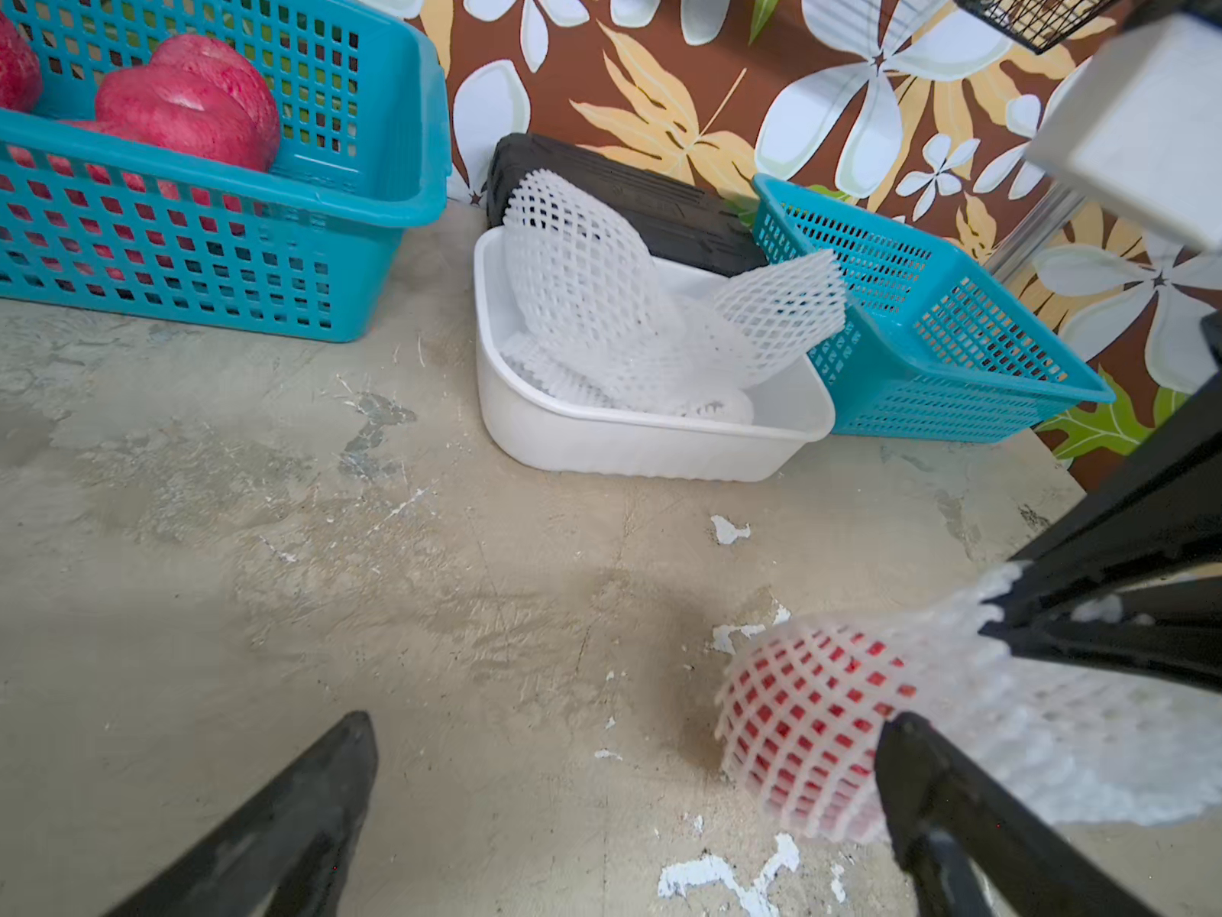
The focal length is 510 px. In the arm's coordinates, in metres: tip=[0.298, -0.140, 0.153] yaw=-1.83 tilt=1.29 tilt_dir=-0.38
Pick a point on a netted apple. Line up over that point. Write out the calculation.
Netted apple: pixel (806, 714)
Where the gripper would land: (481, 875)
Error right in the image ≈ 0.078 m
Error up in the image ≈ 0.030 m
Image right, in the arm's axes = (cos(yaw), sin(yaw)) = (cos(-1.83), sin(-1.83)) = (-0.256, -0.967)
Image up, in the arm's axes = (-sin(yaw), cos(yaw)) = (0.967, -0.256)
Move = error right × image right + error up × image up = 0.078 × (-0.256, -0.967) + 0.030 × (0.967, -0.256) = (0.009, -0.083) m
Goal = tip + move = (0.298, -0.140) + (0.009, -0.083) = (0.307, -0.223) m
Distance to move = √(0.009² + (-0.083)²) = 0.083 m
Lined up to begin with (within 0.02 m)? 0.083 ≥ 0.02, so no
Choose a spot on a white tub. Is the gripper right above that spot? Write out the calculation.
White tub: pixel (656, 445)
Where the gripper would land: (481, 875)
Error right in the image ≈ 0.052 m
Error up in the image ≈ 0.181 m
Image right, in the arm's axes = (cos(yaw), sin(yaw)) = (cos(-1.83), sin(-1.83)) = (-0.256, -0.967)
Image up, in the arm's axes = (-sin(yaw), cos(yaw)) = (0.967, -0.256)
Move = error right × image right + error up × image up = 0.052 × (-0.256, -0.967) + 0.181 × (0.967, -0.256) = (0.162, -0.097) m
Goal = tip + move = (0.298, -0.140) + (0.162, -0.097) = (0.460, -0.237) m
Distance to move = √(0.162² + (-0.097)²) = 0.189 m
Lined up (within 0.02 m)? 0.189 ≥ 0.02, so no
